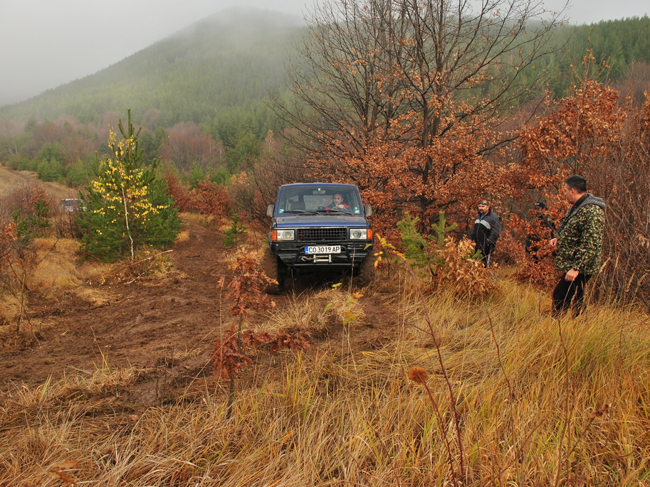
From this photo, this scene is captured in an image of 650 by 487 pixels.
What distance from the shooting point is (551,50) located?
10.5 metres

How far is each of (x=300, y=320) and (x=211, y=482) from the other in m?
2.64

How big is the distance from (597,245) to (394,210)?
300 inches

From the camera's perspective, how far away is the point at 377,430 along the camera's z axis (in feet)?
7.41

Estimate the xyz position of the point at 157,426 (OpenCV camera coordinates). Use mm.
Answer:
(-1000, 1097, 2443)

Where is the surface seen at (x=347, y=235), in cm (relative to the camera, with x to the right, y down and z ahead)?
(35, -12, 650)

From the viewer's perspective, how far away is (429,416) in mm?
2351

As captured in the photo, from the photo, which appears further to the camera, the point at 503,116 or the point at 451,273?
the point at 503,116

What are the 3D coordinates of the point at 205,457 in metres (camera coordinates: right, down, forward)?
(-0.64, 1.14, 2.18)

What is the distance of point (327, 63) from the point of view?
1314 cm

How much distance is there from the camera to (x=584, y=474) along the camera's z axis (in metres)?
1.64

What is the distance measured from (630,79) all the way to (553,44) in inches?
80.5

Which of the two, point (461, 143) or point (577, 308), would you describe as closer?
point (577, 308)

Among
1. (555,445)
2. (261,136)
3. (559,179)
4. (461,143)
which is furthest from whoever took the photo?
(261,136)

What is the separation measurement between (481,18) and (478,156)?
374 cm

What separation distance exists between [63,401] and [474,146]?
30.2 ft

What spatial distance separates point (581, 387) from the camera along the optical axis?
2.53 metres

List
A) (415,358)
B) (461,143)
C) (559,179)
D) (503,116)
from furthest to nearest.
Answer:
1. (503,116)
2. (461,143)
3. (559,179)
4. (415,358)

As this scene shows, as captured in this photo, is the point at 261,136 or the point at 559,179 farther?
the point at 261,136

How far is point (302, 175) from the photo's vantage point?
51.0ft

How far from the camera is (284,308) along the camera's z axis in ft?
18.1

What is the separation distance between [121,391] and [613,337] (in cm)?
361

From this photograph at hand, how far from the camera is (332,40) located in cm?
1281
